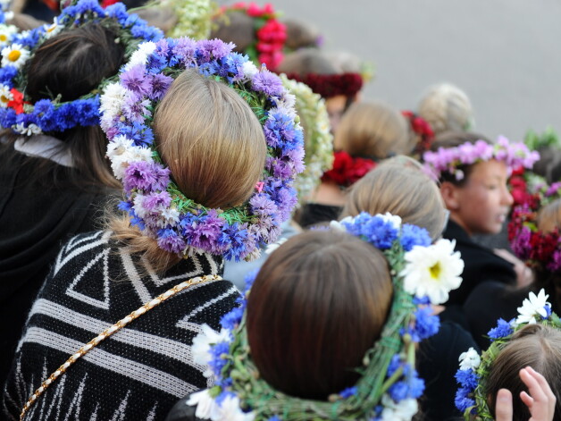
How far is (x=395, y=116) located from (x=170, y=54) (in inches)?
90.9

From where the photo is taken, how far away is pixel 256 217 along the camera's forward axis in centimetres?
191

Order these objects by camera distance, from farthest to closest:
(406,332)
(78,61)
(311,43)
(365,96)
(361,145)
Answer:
1. (365,96)
2. (311,43)
3. (361,145)
4. (78,61)
5. (406,332)

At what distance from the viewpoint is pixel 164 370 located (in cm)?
172

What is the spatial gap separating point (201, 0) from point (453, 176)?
70.2 inches

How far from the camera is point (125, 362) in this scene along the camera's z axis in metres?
1.73

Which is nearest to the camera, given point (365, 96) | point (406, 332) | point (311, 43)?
point (406, 332)

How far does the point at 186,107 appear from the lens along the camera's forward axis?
1.80 metres

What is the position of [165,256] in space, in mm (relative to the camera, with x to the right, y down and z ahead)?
(-295, 119, 1807)

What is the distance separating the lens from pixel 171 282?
1.78 metres

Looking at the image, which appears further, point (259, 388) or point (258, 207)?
point (258, 207)

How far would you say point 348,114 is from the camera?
409 cm

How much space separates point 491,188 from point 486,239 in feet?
2.58

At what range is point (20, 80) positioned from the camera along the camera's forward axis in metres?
2.58

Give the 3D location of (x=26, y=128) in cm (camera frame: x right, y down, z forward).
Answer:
(-88, -28, 243)

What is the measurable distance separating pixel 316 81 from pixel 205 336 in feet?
10.8

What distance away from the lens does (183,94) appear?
185 cm

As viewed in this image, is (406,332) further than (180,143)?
No

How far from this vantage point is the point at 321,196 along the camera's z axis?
3863 millimetres

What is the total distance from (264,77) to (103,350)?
880 mm

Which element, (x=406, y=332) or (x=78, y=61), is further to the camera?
(x=78, y=61)

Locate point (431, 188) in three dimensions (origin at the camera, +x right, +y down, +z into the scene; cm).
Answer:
(57, -8, 265)

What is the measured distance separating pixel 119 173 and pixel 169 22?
7.33 ft
